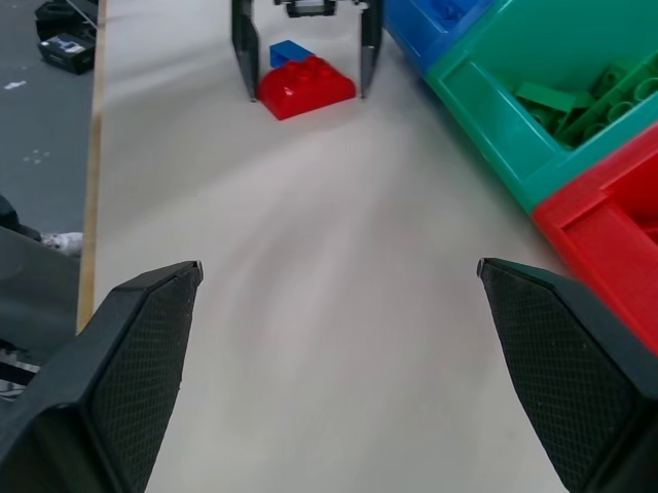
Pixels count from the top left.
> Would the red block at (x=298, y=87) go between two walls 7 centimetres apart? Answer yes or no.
yes
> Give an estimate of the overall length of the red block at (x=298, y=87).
approximately 5.7 centimetres
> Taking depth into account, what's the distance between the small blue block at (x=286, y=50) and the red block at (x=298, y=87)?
approximately 5.4 centimetres
